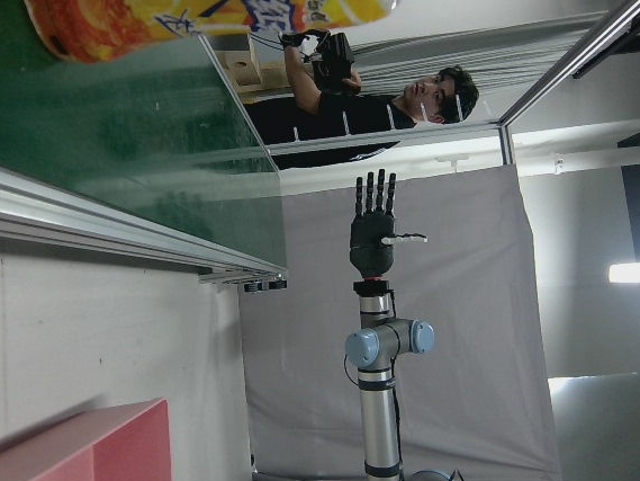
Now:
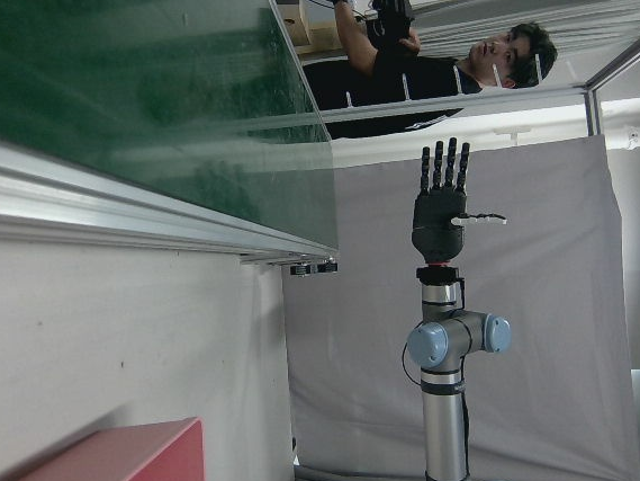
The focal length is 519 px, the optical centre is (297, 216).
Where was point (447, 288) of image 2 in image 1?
[380, 299]
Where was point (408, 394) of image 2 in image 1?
[354, 401]
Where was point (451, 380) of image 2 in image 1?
[383, 377]
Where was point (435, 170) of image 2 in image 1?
[367, 197]
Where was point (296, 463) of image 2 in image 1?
[254, 470]
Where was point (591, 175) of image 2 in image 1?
[506, 199]
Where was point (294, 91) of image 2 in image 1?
[241, 136]
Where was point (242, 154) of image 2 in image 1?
[197, 190]
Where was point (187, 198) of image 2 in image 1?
[161, 221]
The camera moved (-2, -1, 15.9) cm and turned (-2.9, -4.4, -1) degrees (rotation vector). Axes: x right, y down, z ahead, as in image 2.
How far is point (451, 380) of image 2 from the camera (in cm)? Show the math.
Match in image 1: (383, 377)
Lens distortion: small
Corrected for the turn = (383, 377) rotated by (2.9, 4.4, 1) degrees = (420, 353)
Disparity in x = 420 - 451 = -31 px
Pixels from centre = 420 - 297 = 123 px
Depth = (focal length * move right - pixels from centre * move ahead) / disparity = (519 * (-2) - 123 * 15.9) / (-31) = (-1038 - 1955.7) / (-31) = -2993.7 / (-31) = 96.6 cm
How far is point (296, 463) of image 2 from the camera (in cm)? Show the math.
Match in image 1: (254, 470)
Lens distortion: small
Corrected for the turn = (254, 470) rotated by (2.9, 4.4, 1) degrees = (290, 437)
Disparity in y = 437 - 463 = -26 px
Pixels from centre = 437 - 216 = 221 px
Depth = (focal length * move down - pixels from centre * move ahead) / disparity = (519 * (-1) - 221 * 15.9) / (-26) = (-519 - 3513.9) / (-26) = -4032.9 / (-26) = 155.1 cm
